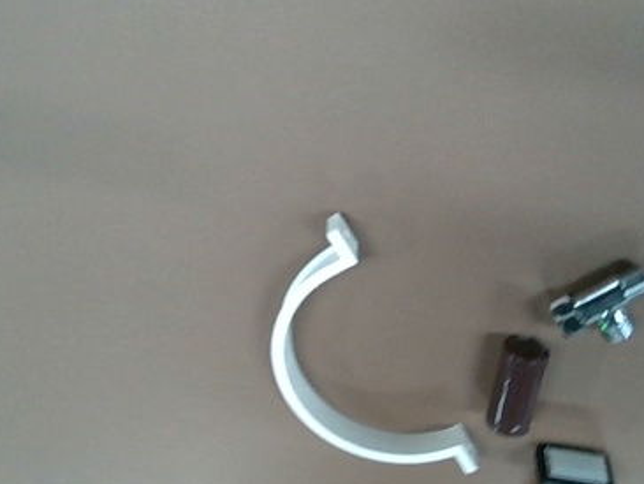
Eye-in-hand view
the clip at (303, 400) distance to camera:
0.452 m.
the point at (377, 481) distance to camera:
0.495 m.
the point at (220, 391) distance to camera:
0.483 m.
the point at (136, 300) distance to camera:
0.462 m.
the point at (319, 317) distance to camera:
0.447 m.
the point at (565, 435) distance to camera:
0.455 m.
